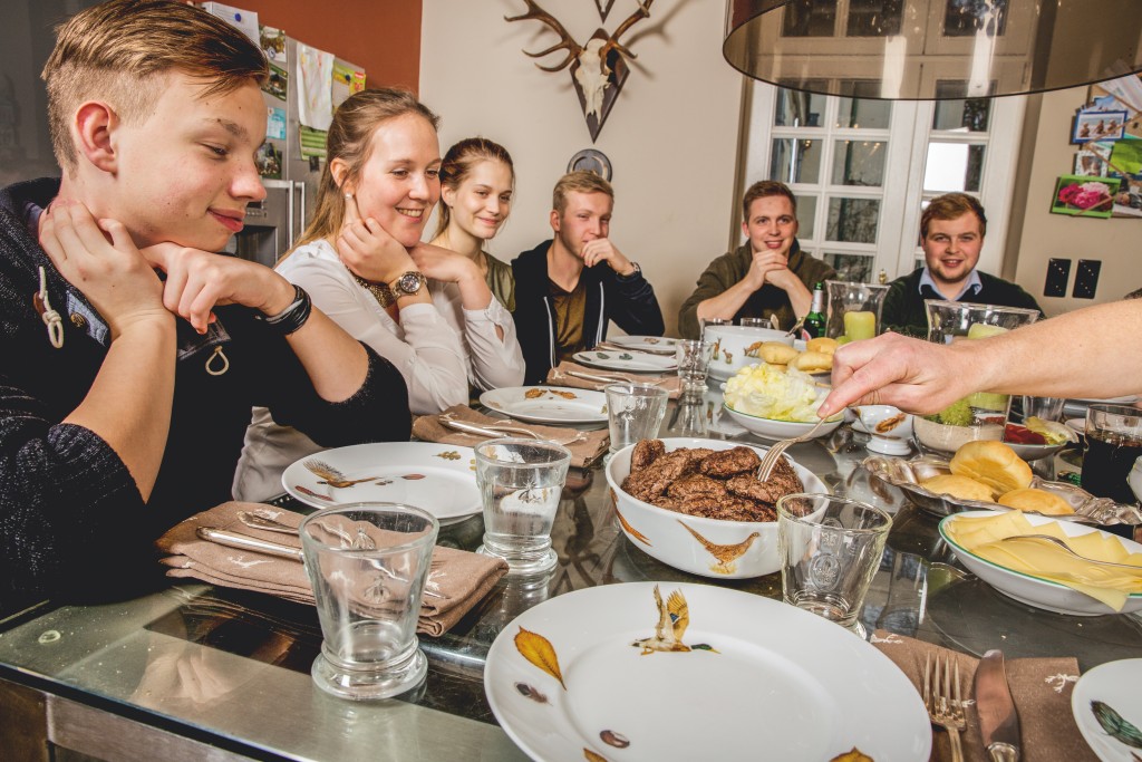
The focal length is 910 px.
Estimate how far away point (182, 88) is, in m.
1.06
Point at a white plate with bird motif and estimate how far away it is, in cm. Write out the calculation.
Location: (389, 476)
Edges: (282, 474), (474, 481)
Size in pixels = √((474 − 282)² + (481 − 474)²) = 192 px
True size ≈ 22.7 cm
Depth = focal length × true size ÷ size in pixels = 910 × 22.7 ÷ 192 = 107.6 cm
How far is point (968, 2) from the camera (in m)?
1.47
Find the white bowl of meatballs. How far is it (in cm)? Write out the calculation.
Location: (703, 504)
Edges: (607, 481), (825, 492)
Size in pixels = √((825 − 607)² + (492 − 481)²) = 218 px
True size ≈ 21.4 cm
Depth = focal length × true size ÷ size in pixels = 910 × 21.4 ÷ 218 = 89.3 cm
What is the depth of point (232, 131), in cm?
112.1
